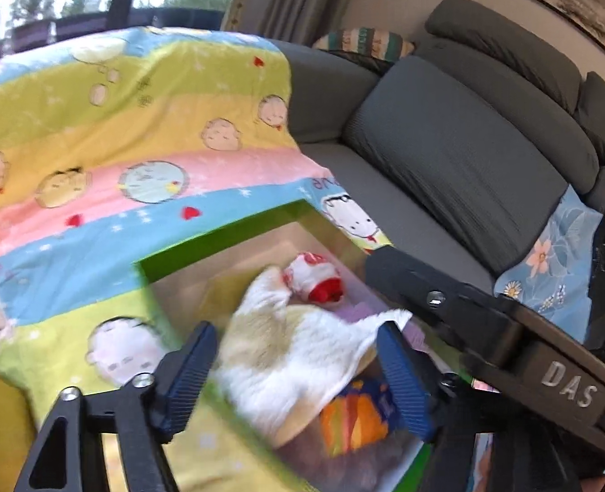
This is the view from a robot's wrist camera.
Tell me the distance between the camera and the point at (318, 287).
0.253 m

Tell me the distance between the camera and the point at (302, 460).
0.156 m

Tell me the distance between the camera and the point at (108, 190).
0.309 m

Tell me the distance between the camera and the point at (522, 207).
0.481 m

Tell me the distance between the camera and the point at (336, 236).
0.296 m

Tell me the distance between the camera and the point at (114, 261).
0.251 m

